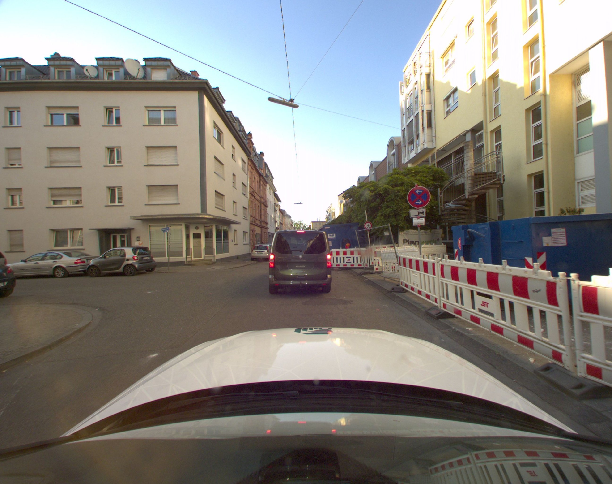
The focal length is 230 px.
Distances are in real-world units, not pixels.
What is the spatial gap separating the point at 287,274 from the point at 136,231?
14833 millimetres

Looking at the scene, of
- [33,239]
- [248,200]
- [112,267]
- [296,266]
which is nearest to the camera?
[296,266]

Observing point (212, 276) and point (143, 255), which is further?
point (143, 255)

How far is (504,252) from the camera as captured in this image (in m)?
4.41

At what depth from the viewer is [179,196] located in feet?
52.4

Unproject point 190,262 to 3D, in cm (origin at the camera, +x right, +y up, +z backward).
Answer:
(-848, -151, -1622)

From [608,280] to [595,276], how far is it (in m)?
0.21

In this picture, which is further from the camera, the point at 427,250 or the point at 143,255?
the point at 143,255

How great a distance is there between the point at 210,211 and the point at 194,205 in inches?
47.5

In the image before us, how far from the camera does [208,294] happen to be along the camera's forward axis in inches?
278

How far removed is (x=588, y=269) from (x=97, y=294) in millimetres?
12658

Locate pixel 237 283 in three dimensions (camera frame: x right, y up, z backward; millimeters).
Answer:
(-2724, -1582, -8593)

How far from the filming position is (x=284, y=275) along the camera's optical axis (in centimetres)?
641

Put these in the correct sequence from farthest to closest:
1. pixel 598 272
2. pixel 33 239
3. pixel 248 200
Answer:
pixel 248 200 → pixel 33 239 → pixel 598 272

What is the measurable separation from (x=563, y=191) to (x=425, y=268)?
9.02m

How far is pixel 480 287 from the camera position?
11.2 ft

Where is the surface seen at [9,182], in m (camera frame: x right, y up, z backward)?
(-20.54, 3.94, -15.64)

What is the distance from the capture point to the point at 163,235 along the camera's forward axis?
16.0 meters

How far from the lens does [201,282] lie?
9.12 metres

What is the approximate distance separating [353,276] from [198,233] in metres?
12.8

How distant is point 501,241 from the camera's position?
175 inches

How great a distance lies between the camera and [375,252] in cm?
1033

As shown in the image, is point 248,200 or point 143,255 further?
point 248,200
